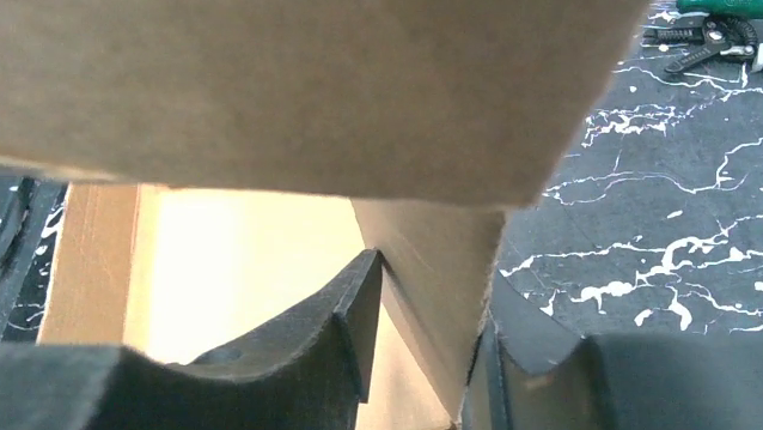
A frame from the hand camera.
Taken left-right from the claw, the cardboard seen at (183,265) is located 15.6 cm to the left.
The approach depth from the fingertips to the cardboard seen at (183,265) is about 9.7 cm.
